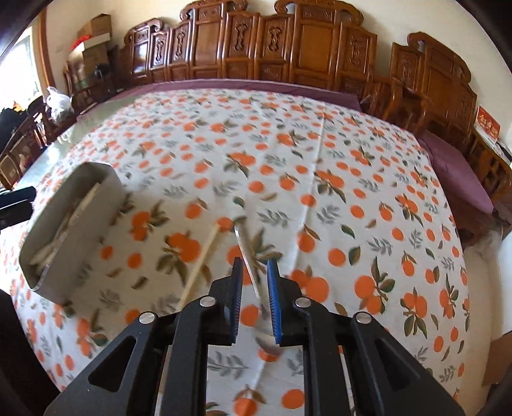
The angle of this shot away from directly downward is 40 deg.
